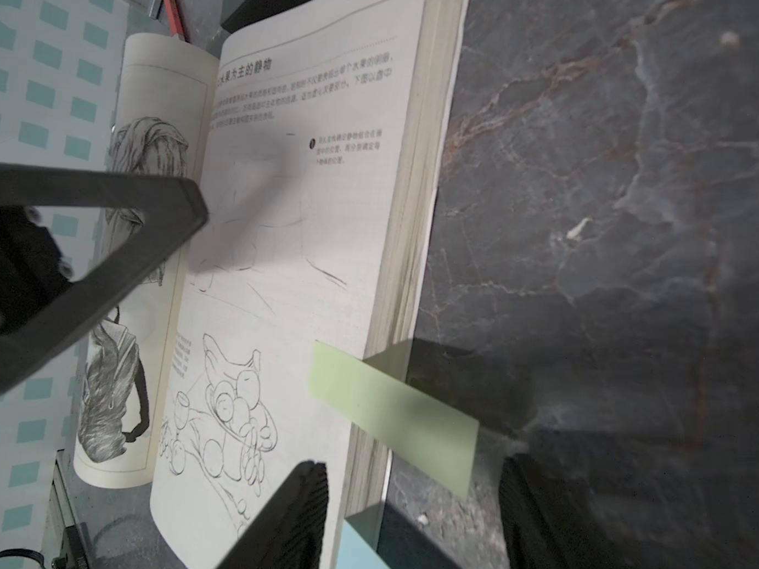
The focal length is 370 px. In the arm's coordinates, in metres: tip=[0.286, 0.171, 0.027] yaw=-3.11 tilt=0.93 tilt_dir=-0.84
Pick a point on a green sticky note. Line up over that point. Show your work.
Green sticky note: at (397, 417)
Going straight down, the gripper lands at: (435, 482)
Offset right in the image ~ -0.014 m
Offset up in the image ~ 0.014 m
Image right, in the arm's axes = (cos(yaw), sin(yaw)) = (cos(-3.11), sin(-3.11)) = (-1.000, -0.032)
Image up, in the arm's axes = (-sin(yaw), cos(yaw)) = (0.032, -1.000)
Move = offset right * image right + offset up * image up = -0.014 * (-1.000, -0.032) + 0.014 * (0.032, -1.000) = (0.014, -0.014) m
Target = tip + move = (0.286, 0.171) + (0.014, -0.014) = (0.300, 0.157) m
Distance to move = sqrt(0.014**2 + (-0.014)**2) = 0.01980 m
Lined up to begin with (within 0.02 m)? 0.01980 < 0.02, so yes
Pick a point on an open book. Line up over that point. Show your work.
Open book: at (293, 187)
Going straight down, the gripper lands at: (435, 482)
Offset right in the image ~ -0.077 m
Offset up in the image ~ 0.100 m
Image right, in the arm's axes = (cos(yaw), sin(yaw)) = (cos(-3.11), sin(-3.11)) = (-1.000, -0.032)
Image up, in the arm's axes = (-sin(yaw), cos(yaw)) = (0.032, -1.000)
Move = offset right * image right + offset up * image up = -0.077 * (-1.000, -0.032) + 0.100 * (0.032, -1.000) = (0.080, -0.098) m
Target = tip + move = (0.286, 0.171) + (0.080, -0.098) = (0.366, 0.073) m
Distance to move = sqrt(0.080**2 + (-0.098)**2) = 0.127 m
Lined up to begin with (within 0.02 m)? 0.127 >= 0.02, so no
